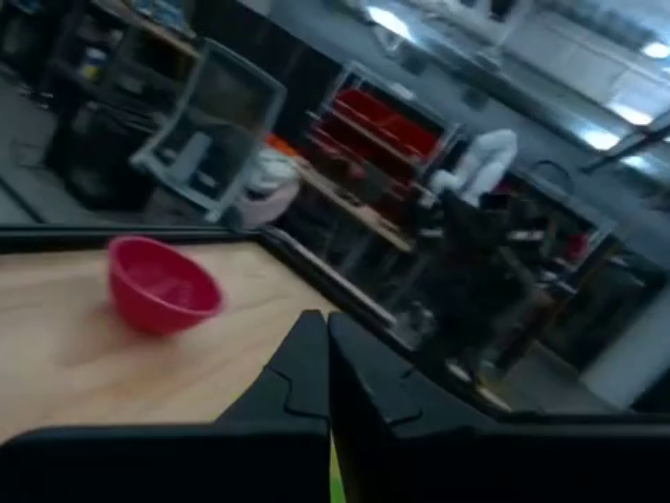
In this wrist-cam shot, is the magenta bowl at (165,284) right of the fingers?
no
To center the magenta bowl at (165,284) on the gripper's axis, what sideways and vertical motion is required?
13.8 cm left and 12.7 cm down
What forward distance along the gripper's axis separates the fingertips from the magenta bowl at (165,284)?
32.2 cm
